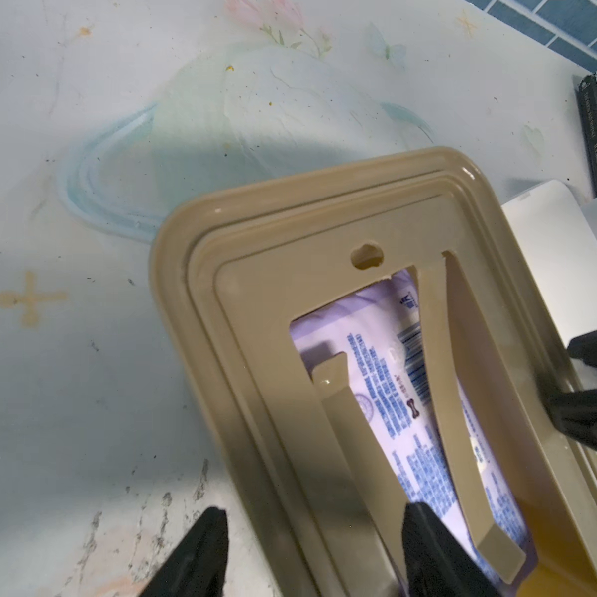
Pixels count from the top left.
**How much space is there between your fingertips and the purple tissue paper pack located at (x=371, y=372), in cm? Roughly is fine. Leave out the unit.**
5

